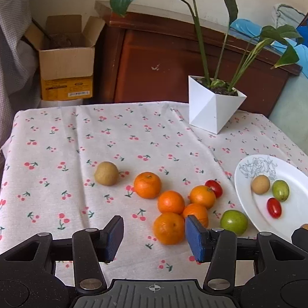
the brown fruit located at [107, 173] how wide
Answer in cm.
2.8 centimetres

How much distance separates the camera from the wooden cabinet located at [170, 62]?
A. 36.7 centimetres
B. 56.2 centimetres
A

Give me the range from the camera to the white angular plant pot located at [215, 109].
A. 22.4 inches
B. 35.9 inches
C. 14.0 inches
C

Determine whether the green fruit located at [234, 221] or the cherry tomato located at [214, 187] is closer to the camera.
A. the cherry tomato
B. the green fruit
B

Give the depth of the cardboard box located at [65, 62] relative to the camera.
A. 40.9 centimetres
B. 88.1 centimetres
A

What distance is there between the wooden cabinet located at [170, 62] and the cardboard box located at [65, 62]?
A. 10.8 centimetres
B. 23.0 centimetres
B

